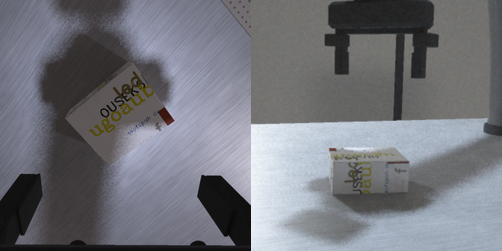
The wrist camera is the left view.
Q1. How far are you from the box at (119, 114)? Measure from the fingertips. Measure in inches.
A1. 3.7 inches

